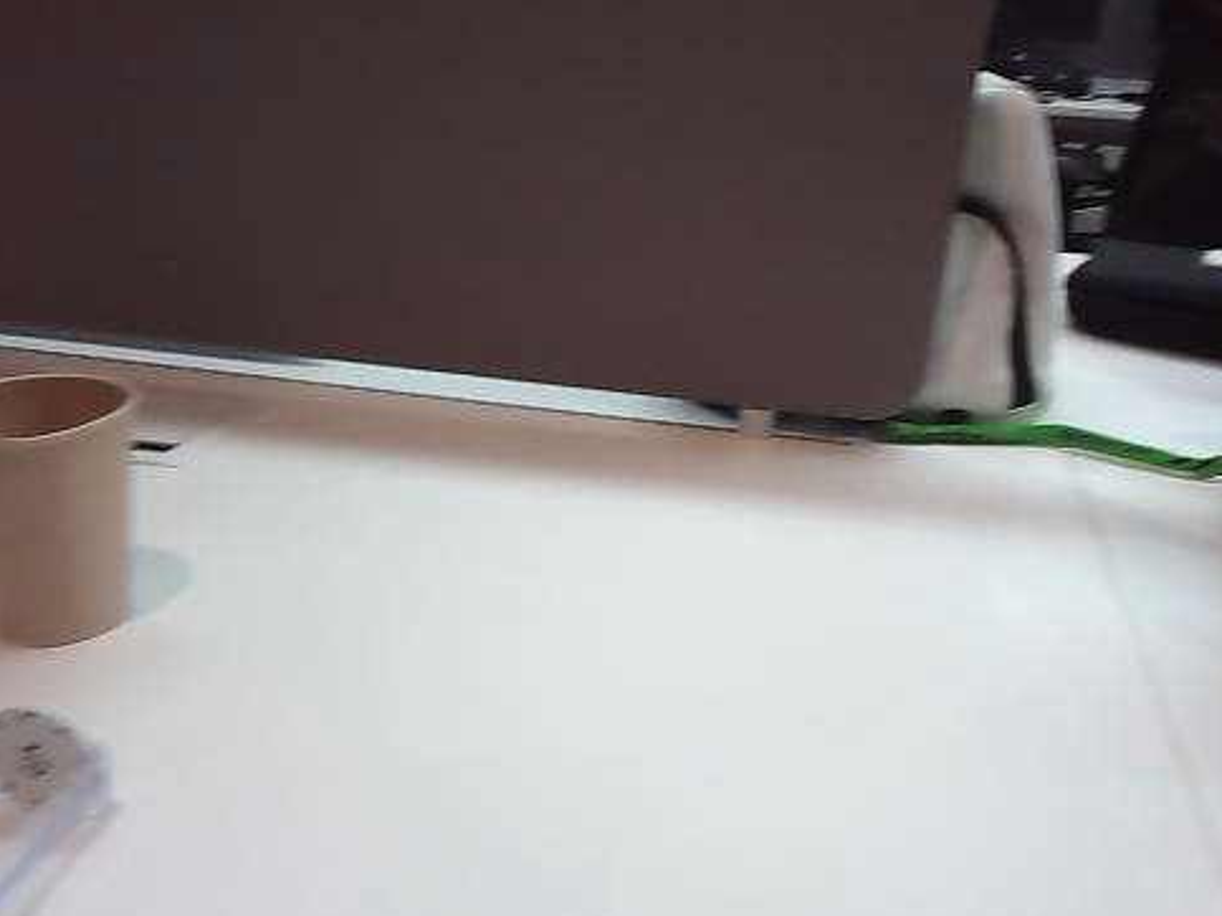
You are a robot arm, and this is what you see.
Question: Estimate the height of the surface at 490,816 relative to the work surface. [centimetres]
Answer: It's 0.0 centimetres up.

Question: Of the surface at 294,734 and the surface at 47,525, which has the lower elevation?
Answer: The surface at 294,734 is lower.

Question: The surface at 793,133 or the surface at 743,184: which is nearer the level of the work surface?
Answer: The surface at 743,184 is lower.

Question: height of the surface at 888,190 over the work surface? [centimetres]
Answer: Its height is 15.8 centimetres.

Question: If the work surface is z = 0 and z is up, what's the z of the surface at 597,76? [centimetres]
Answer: It's 20.6 centimetres up.

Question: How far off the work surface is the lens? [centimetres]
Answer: It's 25.7 centimetres up.

